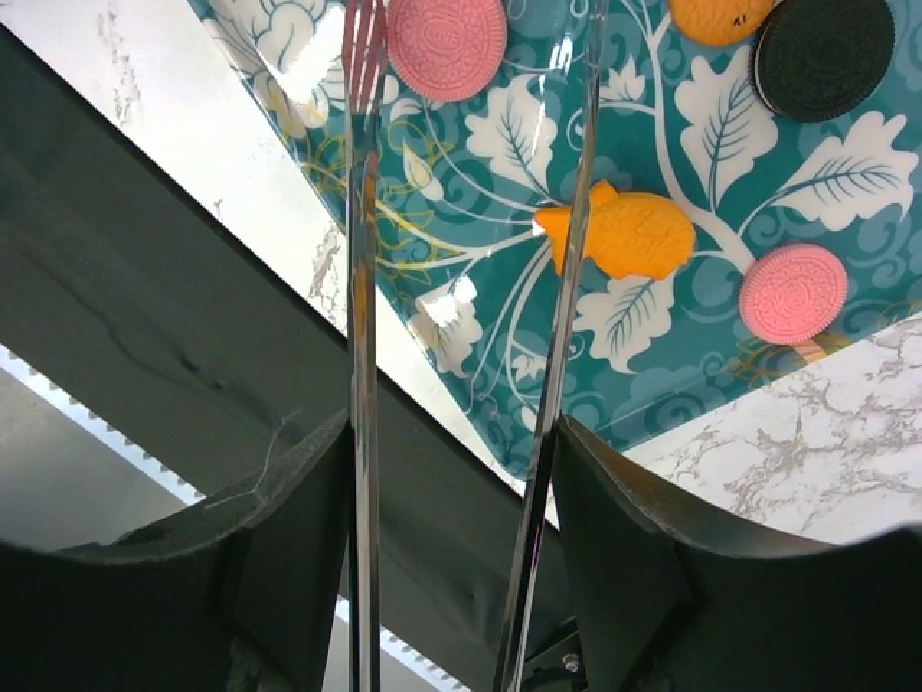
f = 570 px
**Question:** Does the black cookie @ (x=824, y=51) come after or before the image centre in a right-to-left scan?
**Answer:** before

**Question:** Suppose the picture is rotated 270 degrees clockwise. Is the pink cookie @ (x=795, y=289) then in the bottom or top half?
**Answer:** top

